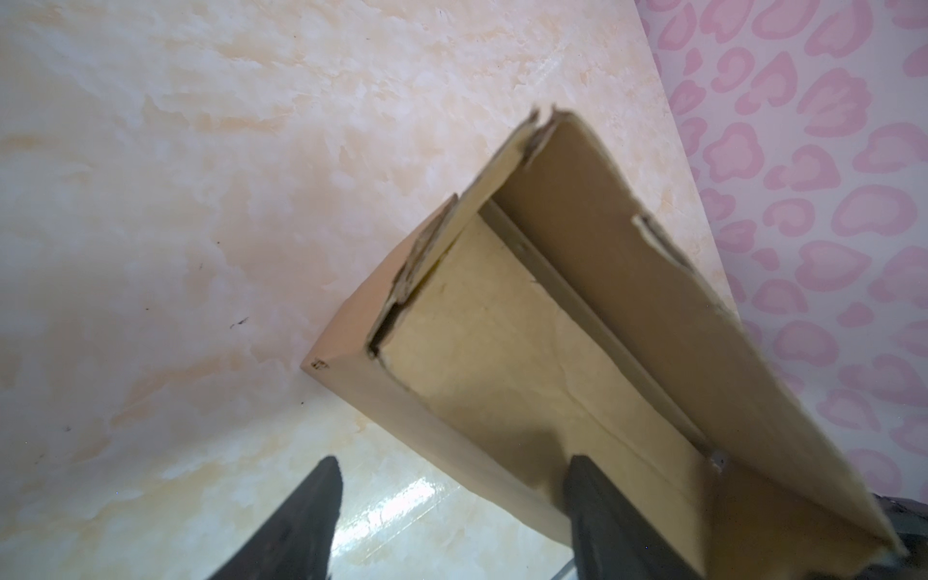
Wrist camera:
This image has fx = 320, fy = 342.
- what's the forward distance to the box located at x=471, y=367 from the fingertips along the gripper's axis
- 1.1 cm
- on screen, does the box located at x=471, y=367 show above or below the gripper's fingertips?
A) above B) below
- A
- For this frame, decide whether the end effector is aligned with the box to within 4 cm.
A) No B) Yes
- B
